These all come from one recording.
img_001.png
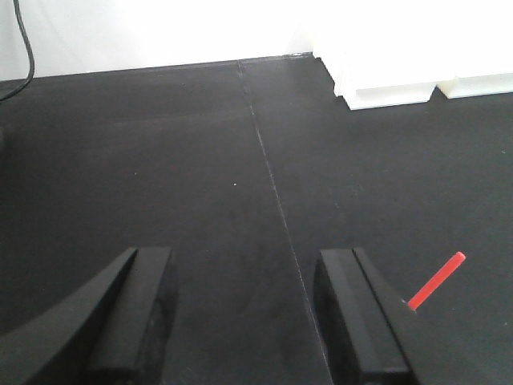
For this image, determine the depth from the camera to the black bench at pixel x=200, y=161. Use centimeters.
54.6 centimeters
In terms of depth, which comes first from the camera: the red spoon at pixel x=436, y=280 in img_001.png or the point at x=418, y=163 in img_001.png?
the red spoon at pixel x=436, y=280 in img_001.png
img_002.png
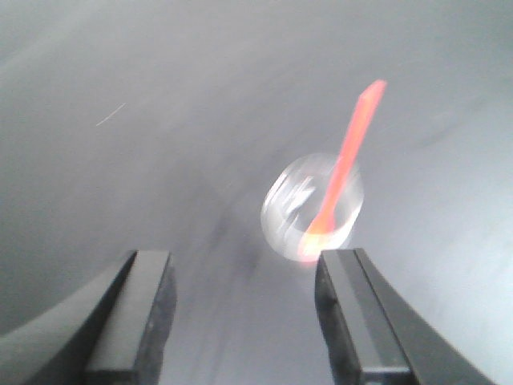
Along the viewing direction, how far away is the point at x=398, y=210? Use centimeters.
31.1 centimeters
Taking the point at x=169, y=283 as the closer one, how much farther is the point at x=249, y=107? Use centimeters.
27.8 centimeters
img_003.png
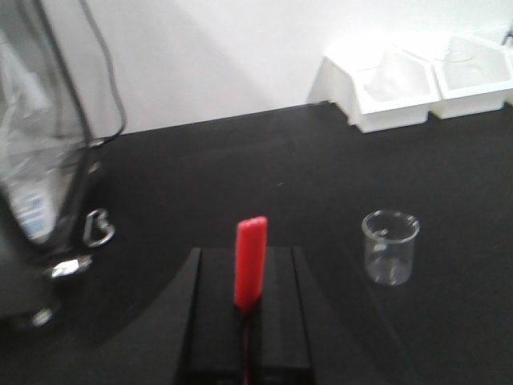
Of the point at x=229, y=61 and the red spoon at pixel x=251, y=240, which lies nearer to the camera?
the red spoon at pixel x=251, y=240
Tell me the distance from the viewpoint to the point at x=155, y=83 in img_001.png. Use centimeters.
70.0 centimeters
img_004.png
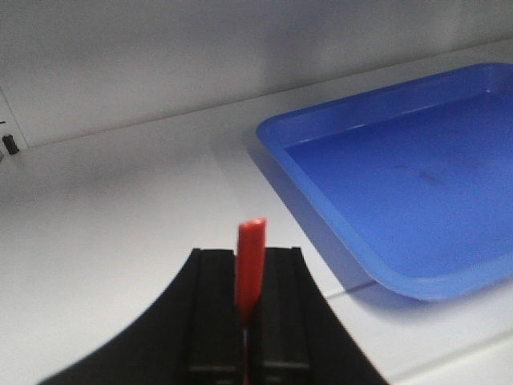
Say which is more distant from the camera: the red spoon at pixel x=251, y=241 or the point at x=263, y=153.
the point at x=263, y=153
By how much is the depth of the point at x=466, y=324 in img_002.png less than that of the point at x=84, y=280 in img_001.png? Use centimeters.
14.1 centimeters
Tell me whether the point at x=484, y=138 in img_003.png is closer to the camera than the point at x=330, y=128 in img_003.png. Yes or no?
yes
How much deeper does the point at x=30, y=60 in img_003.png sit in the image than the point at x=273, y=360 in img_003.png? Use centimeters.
56.4 centimeters
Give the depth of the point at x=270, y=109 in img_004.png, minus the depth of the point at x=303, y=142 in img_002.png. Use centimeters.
16.6 centimeters
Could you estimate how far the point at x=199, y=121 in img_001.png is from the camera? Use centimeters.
61.6 centimeters
